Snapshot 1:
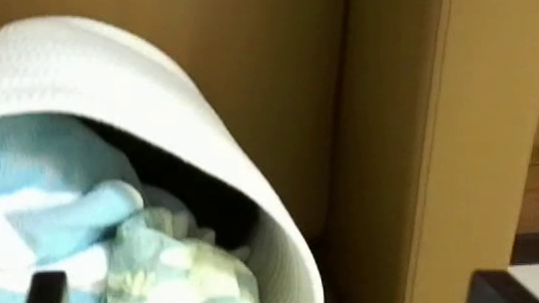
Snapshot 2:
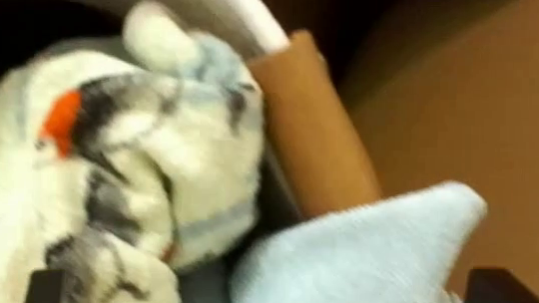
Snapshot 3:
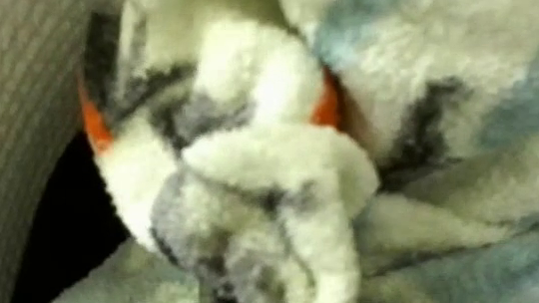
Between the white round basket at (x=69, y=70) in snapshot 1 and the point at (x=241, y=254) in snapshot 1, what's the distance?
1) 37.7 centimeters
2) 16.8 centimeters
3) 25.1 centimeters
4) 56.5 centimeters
3) 25.1 centimeters
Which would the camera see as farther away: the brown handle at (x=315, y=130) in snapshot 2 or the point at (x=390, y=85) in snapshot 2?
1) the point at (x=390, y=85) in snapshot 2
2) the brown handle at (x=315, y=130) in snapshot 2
1) the point at (x=390, y=85) in snapshot 2
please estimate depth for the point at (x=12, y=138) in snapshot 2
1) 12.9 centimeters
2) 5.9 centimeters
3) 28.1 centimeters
3) 28.1 centimeters
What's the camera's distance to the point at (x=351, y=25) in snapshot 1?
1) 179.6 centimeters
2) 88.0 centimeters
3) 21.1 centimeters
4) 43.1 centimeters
2) 88.0 centimeters
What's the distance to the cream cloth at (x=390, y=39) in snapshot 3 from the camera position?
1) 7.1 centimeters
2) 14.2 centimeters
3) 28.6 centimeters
2) 14.2 centimeters
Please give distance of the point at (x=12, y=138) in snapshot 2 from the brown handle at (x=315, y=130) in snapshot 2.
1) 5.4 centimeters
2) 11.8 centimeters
2) 11.8 centimeters
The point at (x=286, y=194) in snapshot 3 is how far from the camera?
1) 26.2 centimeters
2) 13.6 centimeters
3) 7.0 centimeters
2) 13.6 centimeters
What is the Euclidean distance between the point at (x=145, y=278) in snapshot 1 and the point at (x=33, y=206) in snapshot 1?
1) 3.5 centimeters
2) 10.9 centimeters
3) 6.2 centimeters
2) 10.9 centimeters
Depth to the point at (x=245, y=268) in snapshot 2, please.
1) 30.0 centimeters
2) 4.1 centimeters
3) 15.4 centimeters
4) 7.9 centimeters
1) 30.0 centimeters
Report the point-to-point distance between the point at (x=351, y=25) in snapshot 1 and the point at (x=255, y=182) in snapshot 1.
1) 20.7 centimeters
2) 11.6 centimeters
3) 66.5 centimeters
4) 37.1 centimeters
4) 37.1 centimeters
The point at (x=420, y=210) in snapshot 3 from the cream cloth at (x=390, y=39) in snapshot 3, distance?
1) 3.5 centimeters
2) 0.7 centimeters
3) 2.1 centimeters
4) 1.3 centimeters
1) 3.5 centimeters
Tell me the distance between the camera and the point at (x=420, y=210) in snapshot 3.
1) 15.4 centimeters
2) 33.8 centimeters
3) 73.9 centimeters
1) 15.4 centimeters
